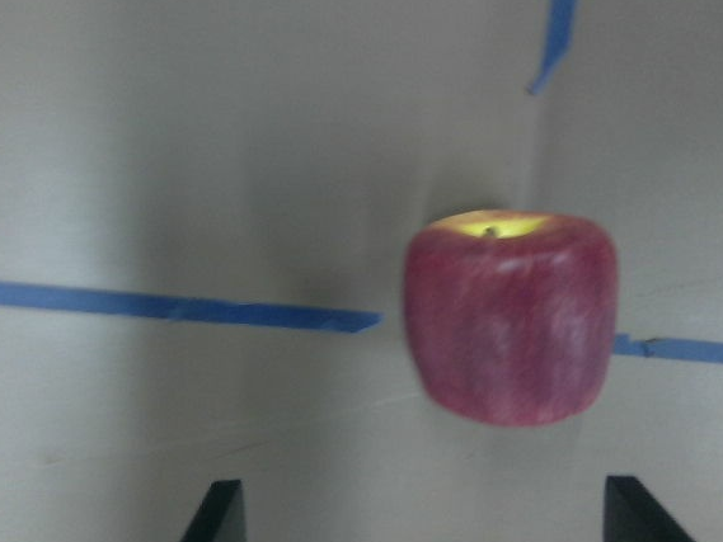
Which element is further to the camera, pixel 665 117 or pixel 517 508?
pixel 517 508

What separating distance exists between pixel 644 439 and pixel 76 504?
258 mm

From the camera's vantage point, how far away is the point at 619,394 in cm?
26.4

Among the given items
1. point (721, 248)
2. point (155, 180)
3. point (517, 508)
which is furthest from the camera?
point (517, 508)

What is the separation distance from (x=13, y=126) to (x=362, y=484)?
20.3cm

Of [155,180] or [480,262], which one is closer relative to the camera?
[480,262]

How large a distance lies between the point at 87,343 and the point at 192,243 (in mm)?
61

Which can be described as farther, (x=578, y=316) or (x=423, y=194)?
(x=423, y=194)

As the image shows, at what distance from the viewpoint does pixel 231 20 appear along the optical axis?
21.7 centimetres

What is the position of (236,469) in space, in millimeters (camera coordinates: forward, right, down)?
(260, -55, 87)

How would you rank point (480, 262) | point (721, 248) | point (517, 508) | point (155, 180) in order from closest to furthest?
1. point (480, 262)
2. point (155, 180)
3. point (721, 248)
4. point (517, 508)

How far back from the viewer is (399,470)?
26.5 centimetres

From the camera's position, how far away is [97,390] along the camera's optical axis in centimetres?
24.7

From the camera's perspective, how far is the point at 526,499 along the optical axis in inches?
10.77

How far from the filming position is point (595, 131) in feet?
0.773

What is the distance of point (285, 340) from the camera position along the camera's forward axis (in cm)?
24.7

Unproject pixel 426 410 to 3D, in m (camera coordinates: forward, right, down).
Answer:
(0.259, 0.029, 0.062)

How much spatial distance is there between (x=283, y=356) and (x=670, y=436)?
18.3 cm

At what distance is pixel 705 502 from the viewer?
28.1 centimetres

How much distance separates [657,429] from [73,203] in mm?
270

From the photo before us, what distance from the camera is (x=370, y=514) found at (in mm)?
270

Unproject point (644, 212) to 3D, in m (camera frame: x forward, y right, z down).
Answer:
(0.245, 0.119, -0.025)

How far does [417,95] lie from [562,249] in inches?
3.38
